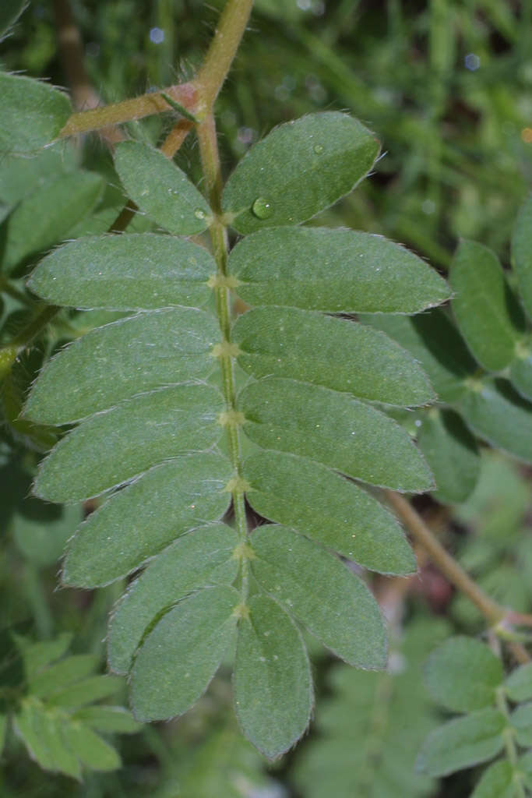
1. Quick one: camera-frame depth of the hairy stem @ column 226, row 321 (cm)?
Around 7.8 cm.
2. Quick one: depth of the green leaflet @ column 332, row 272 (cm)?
Around 7.4 cm.
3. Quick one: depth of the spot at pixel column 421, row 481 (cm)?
Around 7.3 cm.
